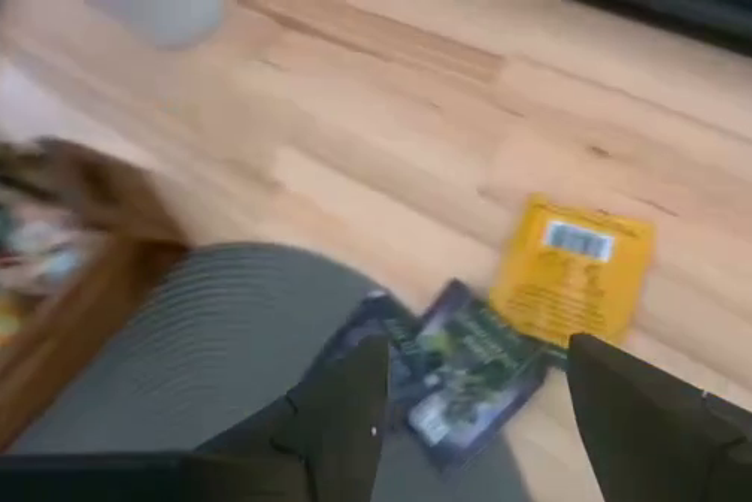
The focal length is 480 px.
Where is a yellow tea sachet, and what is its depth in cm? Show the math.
Pixel: (576, 262)
Edge pixels: (549, 341), (591, 210)
Apparent size = √((591 − 549)² + (341 − 210)²) = 138 px
True size ≈ 6.4 cm
Depth = focal length × true size / apparent size = 480 × 6.4 / 138 = 22.3 cm
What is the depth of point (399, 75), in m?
0.27
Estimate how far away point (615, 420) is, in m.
0.08
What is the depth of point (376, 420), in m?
0.09
